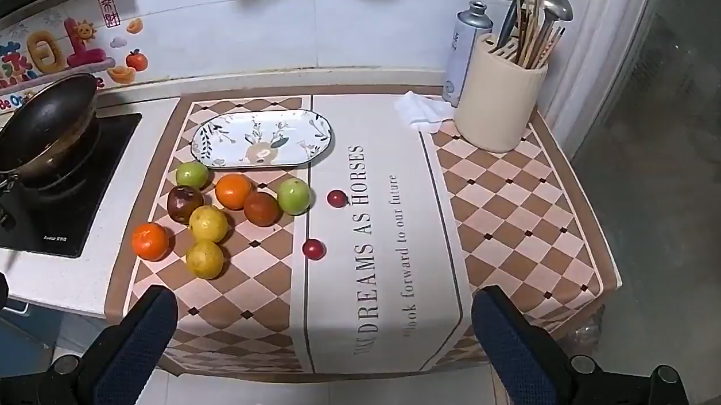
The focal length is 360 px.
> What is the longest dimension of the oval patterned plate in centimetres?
About 27.9 centimeters.
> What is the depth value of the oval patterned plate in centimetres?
About 69.5 centimeters.
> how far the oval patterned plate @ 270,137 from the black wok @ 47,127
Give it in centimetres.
About 57.0 centimeters.
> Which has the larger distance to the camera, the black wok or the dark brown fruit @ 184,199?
The black wok.
